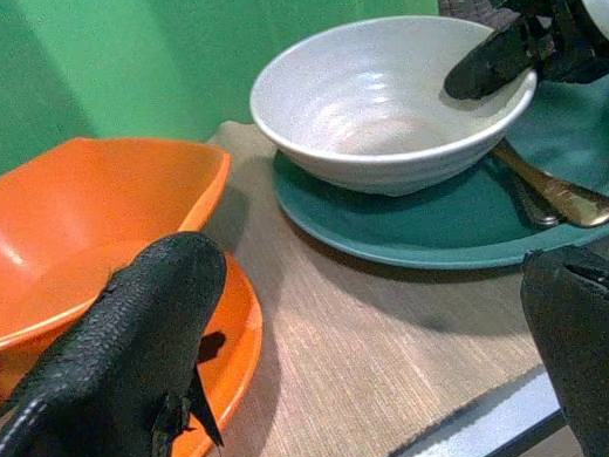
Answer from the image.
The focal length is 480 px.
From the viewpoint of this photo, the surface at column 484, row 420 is 18 cm away.
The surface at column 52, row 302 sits 29 cm from the camera.
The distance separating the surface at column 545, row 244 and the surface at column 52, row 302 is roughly 27 cm.
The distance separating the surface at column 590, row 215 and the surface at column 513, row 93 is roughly 7 cm.
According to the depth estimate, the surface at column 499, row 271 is 23 cm from the camera.
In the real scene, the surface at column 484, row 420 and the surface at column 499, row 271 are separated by 7 cm, point to point.
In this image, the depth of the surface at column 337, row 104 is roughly 33 cm.
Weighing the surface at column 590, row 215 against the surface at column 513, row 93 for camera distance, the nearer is the surface at column 590, row 215.
